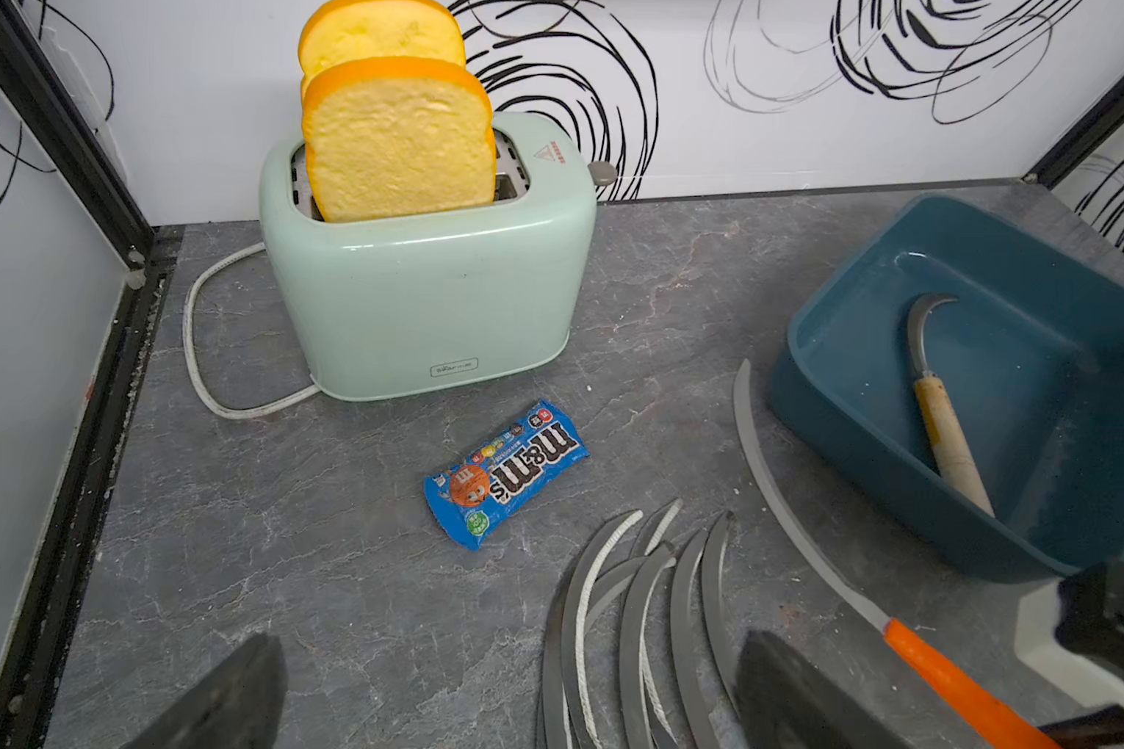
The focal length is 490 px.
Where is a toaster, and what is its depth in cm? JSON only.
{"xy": [433, 301], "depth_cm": 32.9}
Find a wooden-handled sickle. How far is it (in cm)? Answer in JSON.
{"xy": [956, 466], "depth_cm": 39.7}
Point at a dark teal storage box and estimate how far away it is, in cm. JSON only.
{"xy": [1054, 353], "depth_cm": 49.8}
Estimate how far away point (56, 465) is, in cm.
40.7
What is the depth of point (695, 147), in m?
0.596
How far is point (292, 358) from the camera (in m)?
0.432
